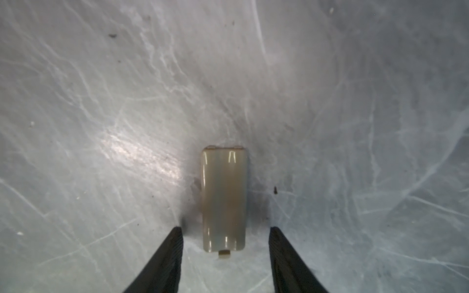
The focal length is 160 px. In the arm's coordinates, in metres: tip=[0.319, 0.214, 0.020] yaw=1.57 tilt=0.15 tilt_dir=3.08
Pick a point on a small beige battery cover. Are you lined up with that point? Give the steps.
Small beige battery cover: at (223, 162)
Spot straight below the gripper: (226, 235)
Gap right in the image ≈ -0.002 m
Gap up in the image ≈ 0.043 m
Image right, in the arm's axes = (cos(yaw), sin(yaw)) = (cos(1.57), sin(1.57)) = (0.001, 1.000)
Image up, in the arm's axes = (-sin(yaw), cos(yaw)) = (-1.000, 0.001)
Move = gap right × image right + gap up × image up = -0.002 × (0.001, 1.000) + 0.043 × (-1.000, 0.001) = (-0.043, -0.002) m
Goal = tip + move = (0.319, 0.214) + (-0.043, -0.002) = (0.276, 0.212) m
Length of the move = √((-0.043)² + (-0.002)²) = 0.043 m
Lined up (within 0.02 m)? 0.043 ≥ 0.02, so no
